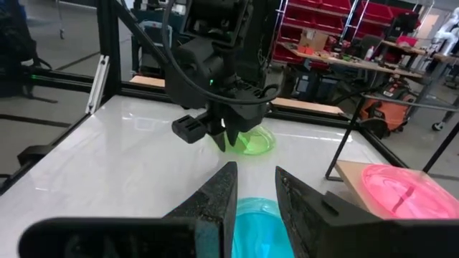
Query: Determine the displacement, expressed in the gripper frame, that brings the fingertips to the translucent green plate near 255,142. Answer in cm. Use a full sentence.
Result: The TCP reaches the translucent green plate near 255,142 after a tool-frame translation of 5 cm right, 16 cm down and 39 cm forward.
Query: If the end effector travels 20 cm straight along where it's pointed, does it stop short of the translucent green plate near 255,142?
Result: yes
